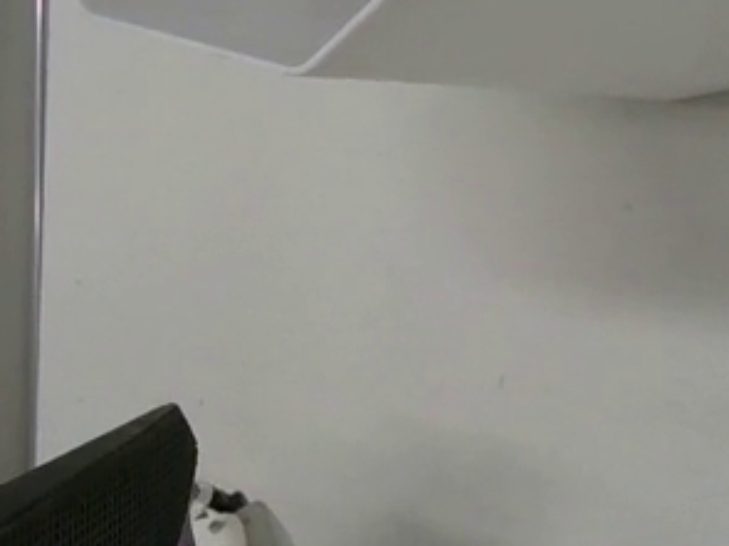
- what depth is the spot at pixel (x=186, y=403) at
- 71.1 centimetres.
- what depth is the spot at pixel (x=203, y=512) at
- 40.7 centimetres.
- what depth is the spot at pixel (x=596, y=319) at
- 48.9 centimetres.
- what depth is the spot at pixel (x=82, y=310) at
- 79.2 centimetres.
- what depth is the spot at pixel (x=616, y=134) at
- 47.9 centimetres.
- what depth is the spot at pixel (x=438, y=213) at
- 55.6 centimetres.
